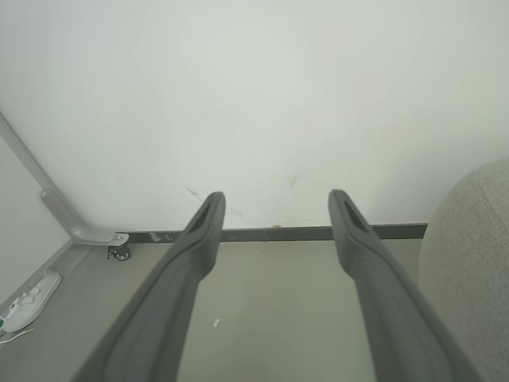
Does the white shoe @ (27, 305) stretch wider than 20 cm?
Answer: nope
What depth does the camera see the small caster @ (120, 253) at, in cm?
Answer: The estimated depth of the small caster @ (120, 253) from the camera is 78.2 cm.
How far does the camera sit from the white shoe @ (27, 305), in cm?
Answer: Looking through the camera, the white shoe @ (27, 305) is about 67.7 cm away.
